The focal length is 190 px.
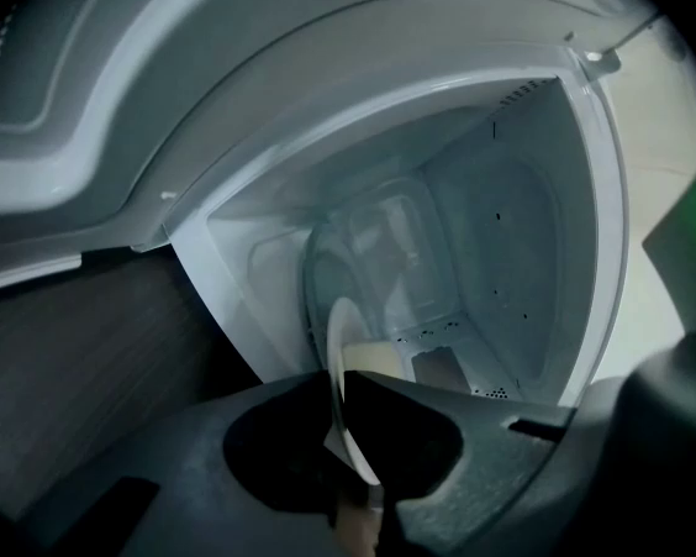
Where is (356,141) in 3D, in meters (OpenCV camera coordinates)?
(0.005, -0.062, 0.074)

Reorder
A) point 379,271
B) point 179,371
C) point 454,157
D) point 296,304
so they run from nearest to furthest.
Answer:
point 179,371, point 296,304, point 454,157, point 379,271

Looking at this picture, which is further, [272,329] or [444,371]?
[444,371]

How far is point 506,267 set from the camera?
181mm

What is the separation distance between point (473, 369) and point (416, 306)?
0.522ft

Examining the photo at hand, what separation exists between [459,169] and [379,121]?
170 mm

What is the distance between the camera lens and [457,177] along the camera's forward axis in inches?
7.52

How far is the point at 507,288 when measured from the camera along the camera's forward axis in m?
0.189

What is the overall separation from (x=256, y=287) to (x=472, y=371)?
0.292 metres

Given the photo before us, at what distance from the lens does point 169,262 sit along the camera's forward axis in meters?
0.082

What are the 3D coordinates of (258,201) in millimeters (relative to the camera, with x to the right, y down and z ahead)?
(-47, -41, 89)

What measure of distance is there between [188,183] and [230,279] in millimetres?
48

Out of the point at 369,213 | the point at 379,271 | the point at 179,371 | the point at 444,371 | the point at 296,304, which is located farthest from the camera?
the point at 379,271

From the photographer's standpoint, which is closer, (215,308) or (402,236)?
(215,308)

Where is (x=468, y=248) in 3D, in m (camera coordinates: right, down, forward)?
(0.176, -0.043, 0.250)

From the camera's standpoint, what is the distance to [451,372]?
243 millimetres

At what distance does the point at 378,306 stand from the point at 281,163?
335 mm

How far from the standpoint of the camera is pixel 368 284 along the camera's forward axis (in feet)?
1.171

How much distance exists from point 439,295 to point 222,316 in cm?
35.5

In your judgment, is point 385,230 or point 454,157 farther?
point 385,230

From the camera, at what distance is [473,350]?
0.845 ft

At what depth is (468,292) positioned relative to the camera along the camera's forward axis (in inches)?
11.54

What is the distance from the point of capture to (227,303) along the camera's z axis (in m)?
0.085
